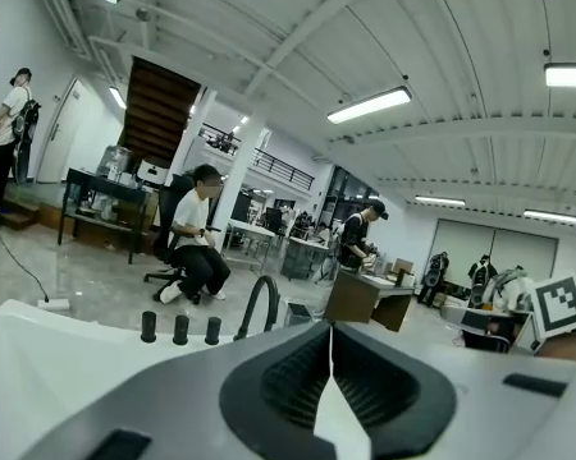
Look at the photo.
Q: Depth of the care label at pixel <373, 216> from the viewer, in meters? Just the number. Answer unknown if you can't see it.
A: unknown
Q: What's the length of the vector from pixel <160, 129> to pixel <444, 101>, in meters? Just the number.
A: 4.87
Q: Judging from the image, how far is pixel <293, 81> from pixel <213, 290>, in meters? Just the number.
A: 2.89
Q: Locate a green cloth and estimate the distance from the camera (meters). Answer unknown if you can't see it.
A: unknown
